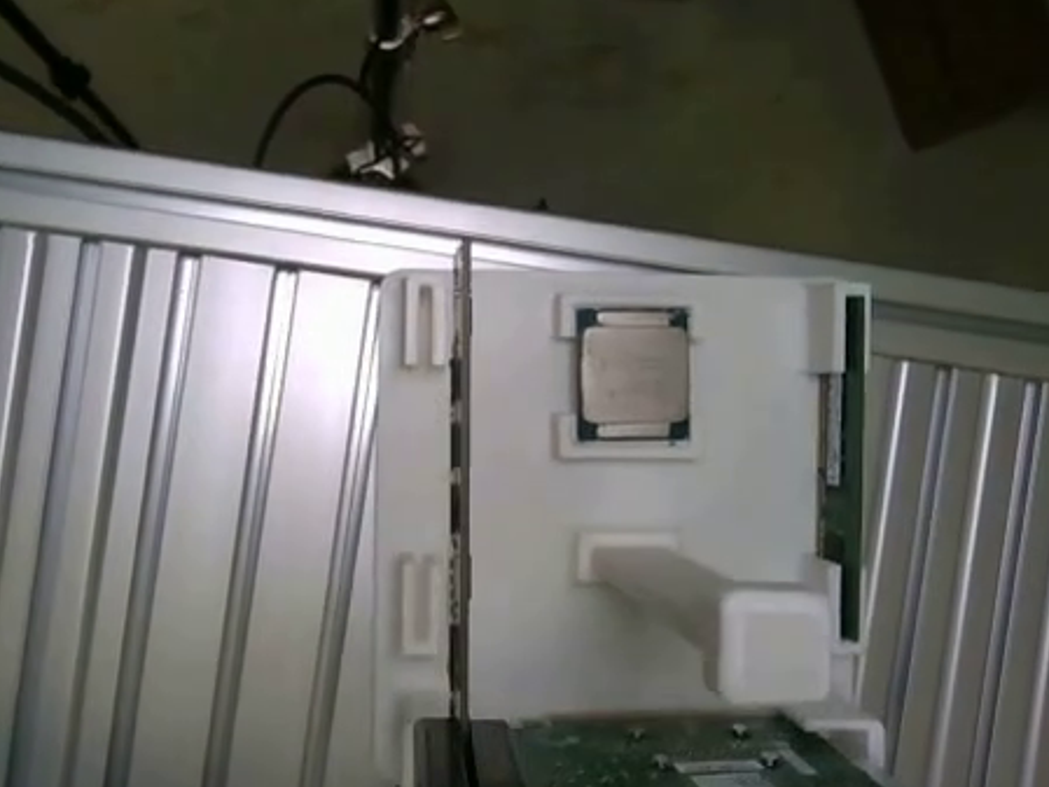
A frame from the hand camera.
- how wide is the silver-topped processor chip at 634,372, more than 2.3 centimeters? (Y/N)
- Y
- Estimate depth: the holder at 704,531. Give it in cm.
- About 37.2 centimeters from the camera.
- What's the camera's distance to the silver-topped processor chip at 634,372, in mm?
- I'd estimate 359 millimeters.
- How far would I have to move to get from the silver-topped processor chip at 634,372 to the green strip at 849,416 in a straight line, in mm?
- It comes to 85 millimeters.
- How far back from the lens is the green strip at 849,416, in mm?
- It's roughly 355 millimeters from the lens.
